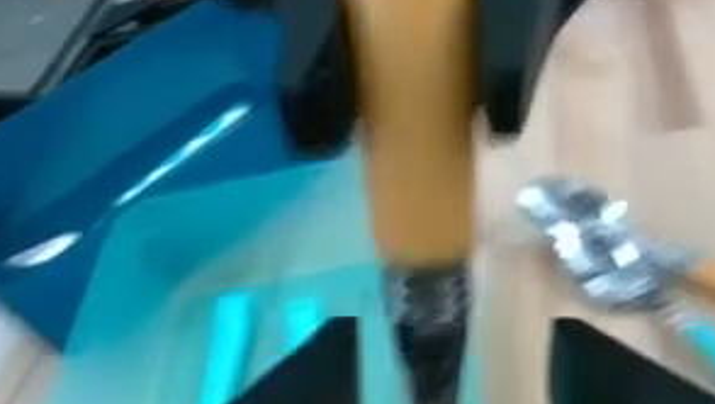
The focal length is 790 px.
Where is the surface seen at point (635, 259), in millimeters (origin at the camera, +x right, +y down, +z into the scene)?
(134, 28, 375)

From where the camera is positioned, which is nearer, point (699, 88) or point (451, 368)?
point (451, 368)

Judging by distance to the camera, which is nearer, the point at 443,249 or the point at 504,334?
the point at 443,249

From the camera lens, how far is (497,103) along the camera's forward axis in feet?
0.279

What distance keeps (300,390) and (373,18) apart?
0.041m

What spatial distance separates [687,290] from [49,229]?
1.386 feet

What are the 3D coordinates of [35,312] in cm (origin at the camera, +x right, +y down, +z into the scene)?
(-17.4, 6.0, 43.0)

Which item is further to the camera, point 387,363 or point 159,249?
point 159,249

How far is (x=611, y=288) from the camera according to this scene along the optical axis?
1.205 ft

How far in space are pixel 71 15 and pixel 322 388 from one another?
3318 millimetres

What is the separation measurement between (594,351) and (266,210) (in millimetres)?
354

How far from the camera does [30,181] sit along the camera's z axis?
57.6 cm

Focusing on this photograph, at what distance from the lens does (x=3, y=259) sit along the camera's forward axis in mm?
545

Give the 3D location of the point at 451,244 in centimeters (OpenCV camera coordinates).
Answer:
(1.2, 0.5, 9.7)

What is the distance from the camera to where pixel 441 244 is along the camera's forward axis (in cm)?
9.7

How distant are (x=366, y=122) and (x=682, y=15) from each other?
1.653 feet

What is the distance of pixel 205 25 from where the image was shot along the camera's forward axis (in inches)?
24.05

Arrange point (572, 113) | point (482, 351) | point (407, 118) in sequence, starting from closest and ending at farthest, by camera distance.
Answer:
1. point (407, 118)
2. point (482, 351)
3. point (572, 113)

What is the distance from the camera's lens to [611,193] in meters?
0.428

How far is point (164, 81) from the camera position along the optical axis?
608mm

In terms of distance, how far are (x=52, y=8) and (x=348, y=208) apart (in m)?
3.171

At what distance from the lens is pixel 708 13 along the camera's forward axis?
52.5 cm

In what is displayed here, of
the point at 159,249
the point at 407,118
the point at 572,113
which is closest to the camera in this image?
the point at 407,118
